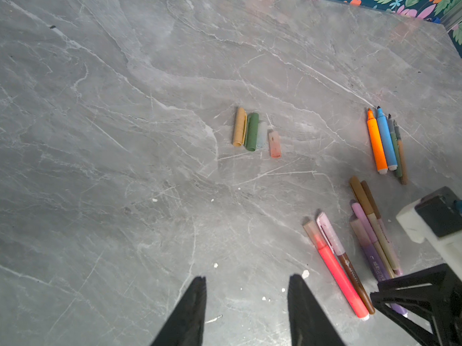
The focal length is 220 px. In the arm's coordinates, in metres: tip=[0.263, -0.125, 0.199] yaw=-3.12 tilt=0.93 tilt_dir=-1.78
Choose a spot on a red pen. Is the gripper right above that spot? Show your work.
Red pen: at (312, 230)
Going straight down, the gripper lands at: (199, 278)
Gap right in the image ≈ 0.148 m
Gap up in the image ≈ 0.054 m
Image right, in the arm's axes = (cos(yaw), sin(yaw)) = (cos(-3.12), sin(-3.12)) = (-1.000, -0.022)
Image up, in the arm's axes = (-sin(yaw), cos(yaw)) = (0.022, -1.000)
Move = gap right × image right + gap up × image up = 0.148 × (-1.000, -0.022) + 0.054 × (0.022, -1.000) = (-0.147, -0.057) m
Target = tip + move = (0.263, -0.125) + (-0.147, -0.057) = (0.116, -0.182) m
Length of the move = √((-0.147)² + (-0.057)²) = 0.158 m
Lined up (within 0.02 m)? 0.158 ≥ 0.02, so no
